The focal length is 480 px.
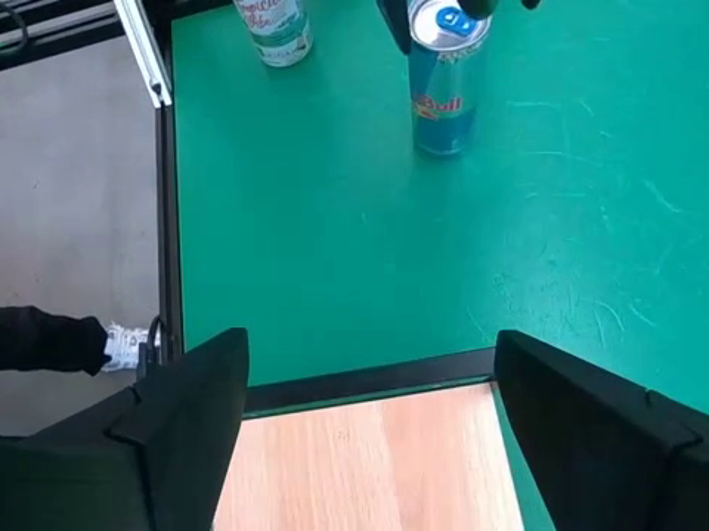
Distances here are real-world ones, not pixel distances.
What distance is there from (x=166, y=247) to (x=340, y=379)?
199 mm

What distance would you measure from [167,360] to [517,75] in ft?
1.292

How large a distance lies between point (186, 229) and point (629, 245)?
367mm

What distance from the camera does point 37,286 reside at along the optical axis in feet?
4.533

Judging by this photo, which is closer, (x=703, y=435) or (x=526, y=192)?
(x=703, y=435)

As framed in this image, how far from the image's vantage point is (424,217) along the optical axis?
40.2 centimetres

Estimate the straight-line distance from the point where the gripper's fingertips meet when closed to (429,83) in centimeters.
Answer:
27.2

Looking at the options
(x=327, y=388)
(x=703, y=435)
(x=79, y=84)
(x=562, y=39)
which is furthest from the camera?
(x=79, y=84)

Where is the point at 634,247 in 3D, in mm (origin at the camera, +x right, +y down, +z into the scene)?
(213, -14, 374)

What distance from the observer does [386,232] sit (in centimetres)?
40.2

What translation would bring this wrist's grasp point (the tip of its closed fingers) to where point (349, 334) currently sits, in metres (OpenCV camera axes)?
(-0.009, 0.035, 0.268)

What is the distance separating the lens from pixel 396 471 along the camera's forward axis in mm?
304

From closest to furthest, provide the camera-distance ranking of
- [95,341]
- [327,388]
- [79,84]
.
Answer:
1. [327,388]
2. [95,341]
3. [79,84]

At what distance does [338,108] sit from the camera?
44.7 centimetres

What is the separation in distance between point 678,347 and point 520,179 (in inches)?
6.64

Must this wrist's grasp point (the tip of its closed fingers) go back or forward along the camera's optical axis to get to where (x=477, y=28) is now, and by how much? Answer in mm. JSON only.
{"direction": "forward", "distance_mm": 194}

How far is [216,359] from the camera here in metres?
0.084

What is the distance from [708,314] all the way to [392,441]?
0.246 meters

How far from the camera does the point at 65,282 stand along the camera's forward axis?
137.2cm

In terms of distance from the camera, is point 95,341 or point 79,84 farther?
point 79,84

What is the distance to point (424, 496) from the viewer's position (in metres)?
0.298

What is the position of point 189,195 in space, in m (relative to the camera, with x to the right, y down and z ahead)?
(-0.154, -0.066, 0.437)

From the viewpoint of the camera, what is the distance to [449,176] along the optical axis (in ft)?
1.348

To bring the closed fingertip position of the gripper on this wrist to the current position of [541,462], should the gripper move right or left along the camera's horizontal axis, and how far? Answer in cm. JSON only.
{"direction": "right", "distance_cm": 3.0}

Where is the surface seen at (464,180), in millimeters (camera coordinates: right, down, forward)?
(92, -72, 408)

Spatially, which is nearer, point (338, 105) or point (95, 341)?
point (338, 105)

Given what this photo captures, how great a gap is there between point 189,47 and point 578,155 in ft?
1.311
